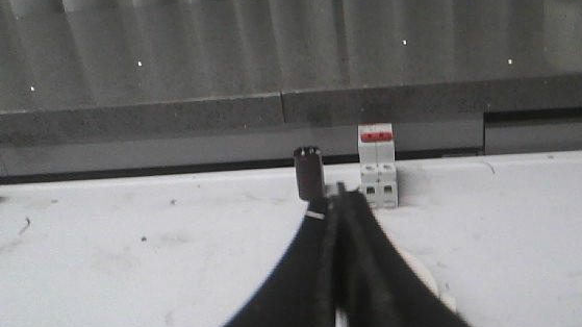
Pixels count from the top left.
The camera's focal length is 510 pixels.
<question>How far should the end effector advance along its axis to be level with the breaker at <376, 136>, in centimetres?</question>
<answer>About 36.7 cm.</answer>
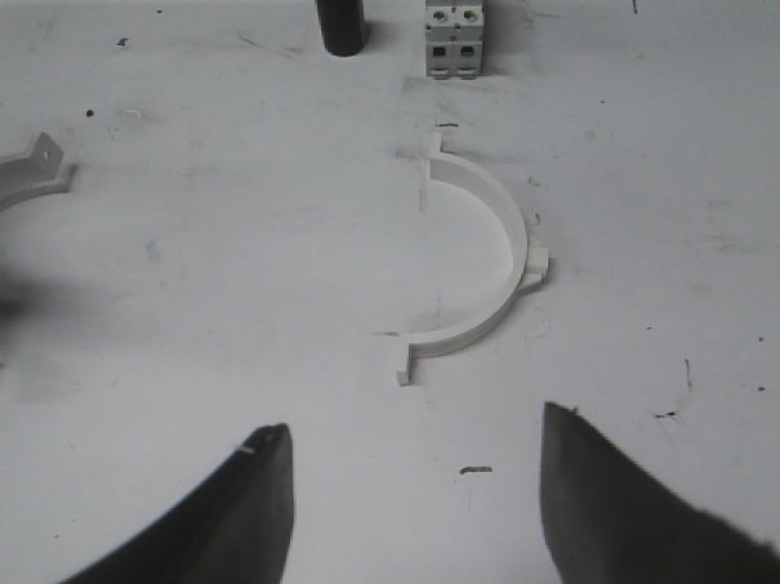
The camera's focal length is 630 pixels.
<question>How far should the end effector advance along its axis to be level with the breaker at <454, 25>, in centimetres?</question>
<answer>About 32.0 cm.</answer>
